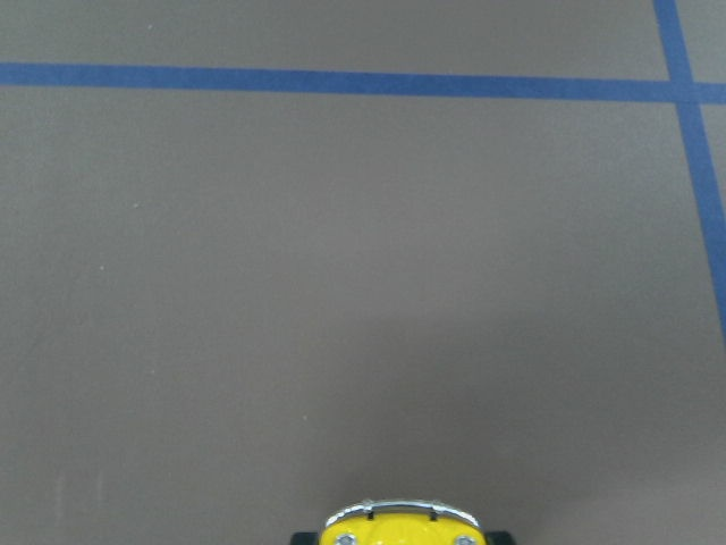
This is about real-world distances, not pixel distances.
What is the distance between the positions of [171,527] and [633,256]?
0.186m

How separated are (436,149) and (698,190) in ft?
0.346

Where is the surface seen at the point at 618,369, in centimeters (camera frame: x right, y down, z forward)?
(9.1, 3.4, 18.7)

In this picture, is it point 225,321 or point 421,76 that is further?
point 421,76

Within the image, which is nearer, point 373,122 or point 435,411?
point 435,411

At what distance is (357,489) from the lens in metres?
0.170

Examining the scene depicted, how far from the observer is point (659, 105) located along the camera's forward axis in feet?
0.712

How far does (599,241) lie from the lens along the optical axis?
19.9 centimetres

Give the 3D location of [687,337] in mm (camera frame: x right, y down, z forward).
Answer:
(118, 23, 191)

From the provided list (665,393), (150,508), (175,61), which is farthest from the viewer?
(175,61)

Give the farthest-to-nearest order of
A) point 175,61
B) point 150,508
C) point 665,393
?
point 175,61 > point 665,393 > point 150,508

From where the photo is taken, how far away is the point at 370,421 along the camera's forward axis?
0.176 metres

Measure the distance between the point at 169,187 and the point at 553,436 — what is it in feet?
0.529

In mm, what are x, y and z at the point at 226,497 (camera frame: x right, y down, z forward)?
(-43, 71, 167)

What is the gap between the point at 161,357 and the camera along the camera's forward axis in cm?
17.7

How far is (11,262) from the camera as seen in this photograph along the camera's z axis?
0.181m

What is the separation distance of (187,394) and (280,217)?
0.069m

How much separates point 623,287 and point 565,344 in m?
0.032

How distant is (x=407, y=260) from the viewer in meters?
0.192

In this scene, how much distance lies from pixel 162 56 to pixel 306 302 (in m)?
0.115

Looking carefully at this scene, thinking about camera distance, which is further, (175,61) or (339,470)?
(175,61)

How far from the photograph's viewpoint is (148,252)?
0.186 metres

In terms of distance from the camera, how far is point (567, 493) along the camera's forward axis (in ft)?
0.573
